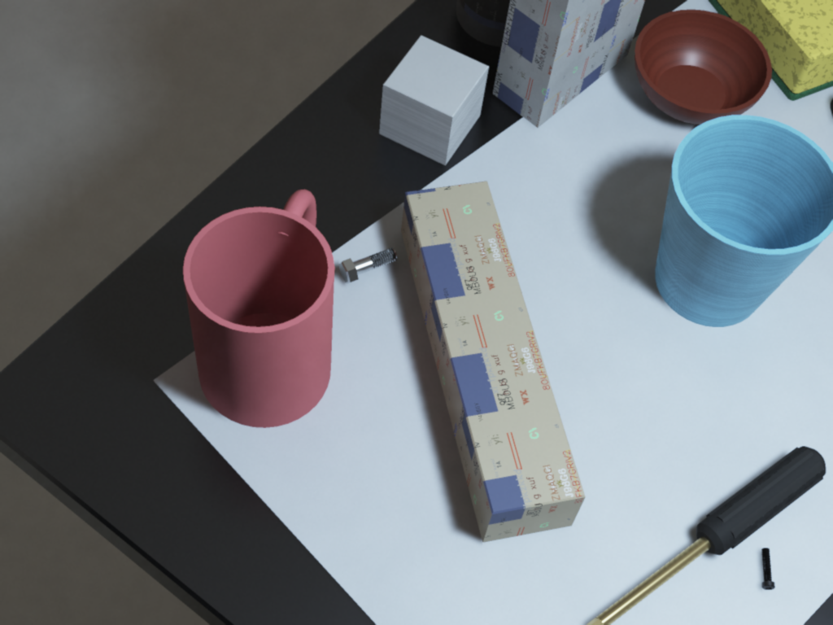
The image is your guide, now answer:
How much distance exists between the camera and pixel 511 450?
1.997ft

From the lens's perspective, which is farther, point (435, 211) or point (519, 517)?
point (435, 211)

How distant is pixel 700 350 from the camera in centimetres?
69.1

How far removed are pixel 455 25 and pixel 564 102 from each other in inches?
3.61

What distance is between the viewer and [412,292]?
0.696 metres

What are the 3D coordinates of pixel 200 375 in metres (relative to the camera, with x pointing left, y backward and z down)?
(0.109, -0.640, 0.032)

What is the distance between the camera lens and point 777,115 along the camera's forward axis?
783 mm

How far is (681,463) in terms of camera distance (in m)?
0.654

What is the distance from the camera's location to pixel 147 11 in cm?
183.6

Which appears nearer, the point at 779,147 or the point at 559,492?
the point at 559,492

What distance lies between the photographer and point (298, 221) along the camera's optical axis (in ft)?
1.961

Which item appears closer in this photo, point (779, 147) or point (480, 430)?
point (480, 430)

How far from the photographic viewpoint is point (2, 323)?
61.12 inches

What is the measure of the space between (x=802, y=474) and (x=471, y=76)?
0.930ft

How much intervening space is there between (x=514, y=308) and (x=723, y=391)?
12.6 cm

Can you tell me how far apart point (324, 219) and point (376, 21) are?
1.200m

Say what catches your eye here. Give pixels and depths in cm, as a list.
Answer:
- screwdriver (734, 521): 61.9 cm
- mug (261, 290): 65.8 cm

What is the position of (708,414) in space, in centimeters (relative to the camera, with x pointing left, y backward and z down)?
(-15.5, -67.0, 5.4)
